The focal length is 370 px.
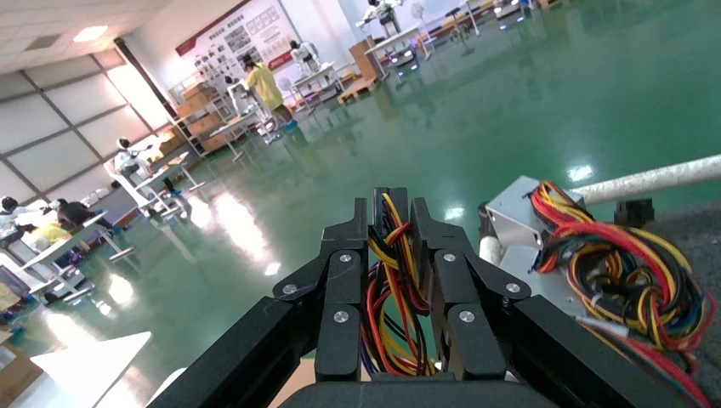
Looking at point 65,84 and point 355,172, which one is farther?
point 65,84

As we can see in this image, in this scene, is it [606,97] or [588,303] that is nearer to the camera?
[588,303]

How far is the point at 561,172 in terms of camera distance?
2.268 metres

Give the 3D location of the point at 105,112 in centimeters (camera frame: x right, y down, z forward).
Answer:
(-487.8, -179.9, 695.3)

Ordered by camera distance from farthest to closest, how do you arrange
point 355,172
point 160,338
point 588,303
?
point 355,172
point 160,338
point 588,303

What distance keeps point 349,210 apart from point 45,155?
5.950 metres

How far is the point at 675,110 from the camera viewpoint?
2272mm

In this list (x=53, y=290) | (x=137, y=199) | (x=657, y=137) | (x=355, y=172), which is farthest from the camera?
(x=137, y=199)

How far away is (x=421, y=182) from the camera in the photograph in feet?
9.727

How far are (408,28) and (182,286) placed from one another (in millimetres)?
5478

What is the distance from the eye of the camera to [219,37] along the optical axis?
7076 millimetres

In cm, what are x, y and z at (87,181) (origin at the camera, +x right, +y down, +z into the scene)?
(-483.2, -45.8, 644.1)

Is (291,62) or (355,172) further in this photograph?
(291,62)

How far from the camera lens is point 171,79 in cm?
750.3

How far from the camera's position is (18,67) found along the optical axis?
5.943m

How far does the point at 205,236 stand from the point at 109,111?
466.7 centimetres

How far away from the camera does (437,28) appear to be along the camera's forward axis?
6.372 meters

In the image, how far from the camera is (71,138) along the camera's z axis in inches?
252.54

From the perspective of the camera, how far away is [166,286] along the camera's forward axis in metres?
3.568

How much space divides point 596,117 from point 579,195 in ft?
8.880

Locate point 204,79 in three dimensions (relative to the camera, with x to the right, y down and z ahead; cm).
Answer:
(-321.7, -259.4, 746.1)

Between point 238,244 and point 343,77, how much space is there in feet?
15.511

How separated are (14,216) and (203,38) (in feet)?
14.198
